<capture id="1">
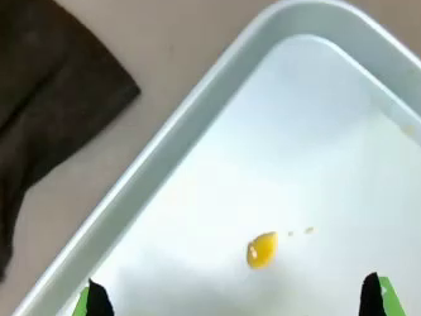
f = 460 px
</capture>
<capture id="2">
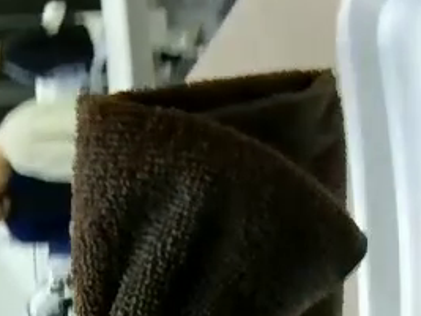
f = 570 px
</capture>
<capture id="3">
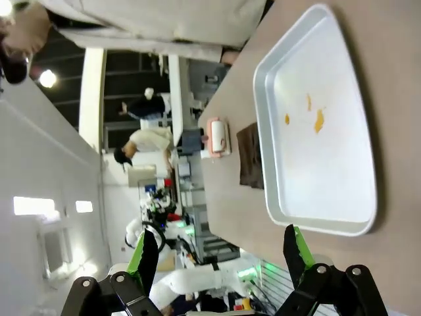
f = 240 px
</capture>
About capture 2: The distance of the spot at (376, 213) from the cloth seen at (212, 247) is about 278 millimetres.
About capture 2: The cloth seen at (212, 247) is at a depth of 121 millimetres.
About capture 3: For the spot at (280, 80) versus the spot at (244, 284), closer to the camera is the spot at (280, 80).
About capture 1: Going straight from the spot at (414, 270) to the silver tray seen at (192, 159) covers 151 millimetres.
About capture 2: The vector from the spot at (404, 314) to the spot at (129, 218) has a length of 297 millimetres.
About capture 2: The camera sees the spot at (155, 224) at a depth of 121 millimetres.
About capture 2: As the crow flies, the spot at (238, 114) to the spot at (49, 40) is 4134 millimetres.
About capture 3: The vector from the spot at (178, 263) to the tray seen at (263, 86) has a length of 3221 millimetres.
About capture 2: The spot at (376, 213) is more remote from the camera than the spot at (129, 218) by 253 millimetres.
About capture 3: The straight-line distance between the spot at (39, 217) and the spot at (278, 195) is 2868 millimetres.
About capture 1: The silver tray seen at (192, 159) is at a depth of 253 millimetres.
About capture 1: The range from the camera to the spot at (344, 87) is 272 millimetres.
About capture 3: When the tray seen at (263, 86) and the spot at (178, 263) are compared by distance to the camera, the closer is the tray seen at (263, 86).
